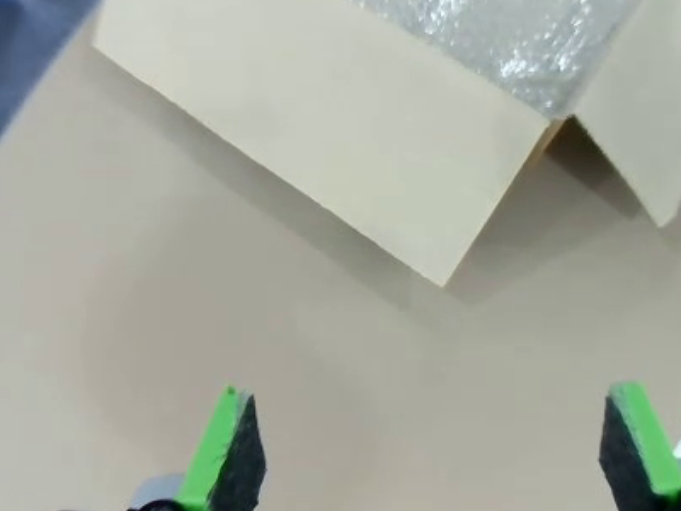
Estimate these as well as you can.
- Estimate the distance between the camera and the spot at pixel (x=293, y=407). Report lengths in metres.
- Approximately 0.433 meters
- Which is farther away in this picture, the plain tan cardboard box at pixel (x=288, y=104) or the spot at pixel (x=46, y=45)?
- The spot at pixel (x=46, y=45)
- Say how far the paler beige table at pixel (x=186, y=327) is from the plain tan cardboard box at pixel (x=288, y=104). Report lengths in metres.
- Approximately 0.180 meters
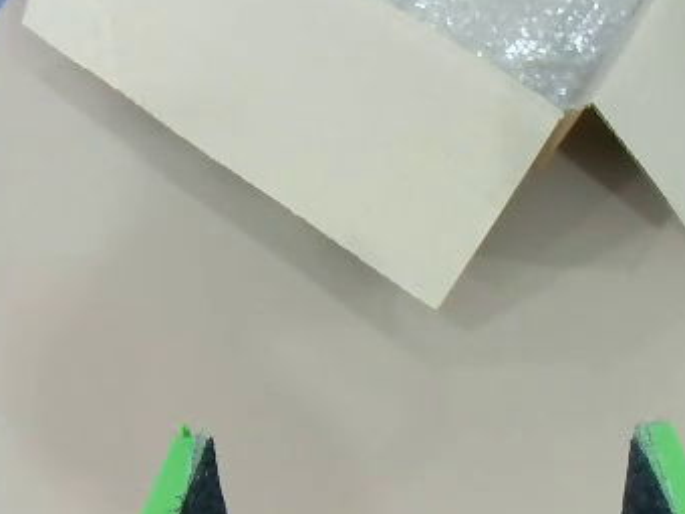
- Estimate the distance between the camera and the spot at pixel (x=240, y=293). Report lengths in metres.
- Approximately 0.442 meters
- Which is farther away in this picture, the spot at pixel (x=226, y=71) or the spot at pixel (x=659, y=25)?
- The spot at pixel (x=226, y=71)
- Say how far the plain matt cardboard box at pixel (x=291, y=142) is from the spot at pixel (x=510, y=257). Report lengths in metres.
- Approximately 0.146 meters
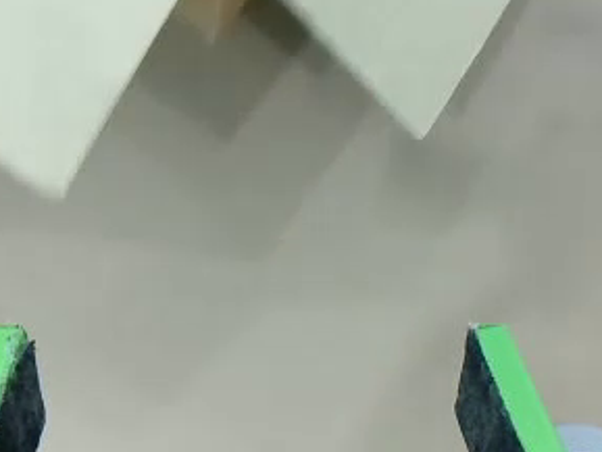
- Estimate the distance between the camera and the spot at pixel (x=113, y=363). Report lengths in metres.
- Approximately 0.437 meters
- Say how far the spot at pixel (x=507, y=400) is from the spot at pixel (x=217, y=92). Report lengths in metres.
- Approximately 0.356 meters
